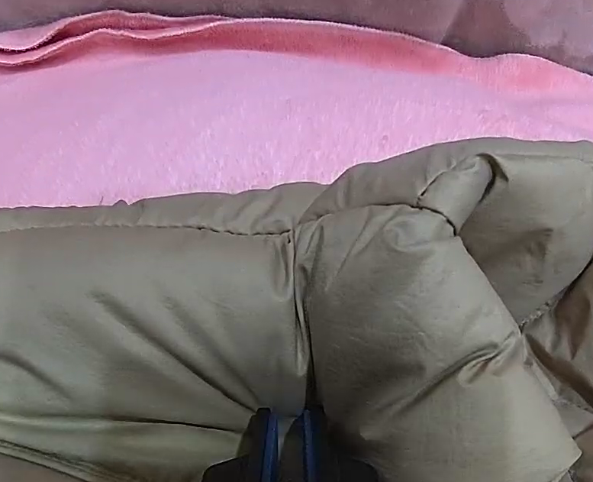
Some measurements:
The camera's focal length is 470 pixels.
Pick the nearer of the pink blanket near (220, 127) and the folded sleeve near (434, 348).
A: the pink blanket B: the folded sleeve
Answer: B
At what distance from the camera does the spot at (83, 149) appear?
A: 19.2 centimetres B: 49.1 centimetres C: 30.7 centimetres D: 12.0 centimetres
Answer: A
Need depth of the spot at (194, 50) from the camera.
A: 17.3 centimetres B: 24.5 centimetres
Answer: B
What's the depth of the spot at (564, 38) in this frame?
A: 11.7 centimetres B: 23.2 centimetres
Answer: B
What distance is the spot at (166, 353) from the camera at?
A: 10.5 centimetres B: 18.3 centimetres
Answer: A
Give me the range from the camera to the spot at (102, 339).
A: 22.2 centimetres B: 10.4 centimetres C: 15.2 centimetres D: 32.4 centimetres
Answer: B
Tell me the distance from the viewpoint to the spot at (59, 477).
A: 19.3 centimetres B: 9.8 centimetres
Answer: B
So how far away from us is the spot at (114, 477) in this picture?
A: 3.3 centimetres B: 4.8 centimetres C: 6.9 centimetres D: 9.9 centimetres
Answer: D
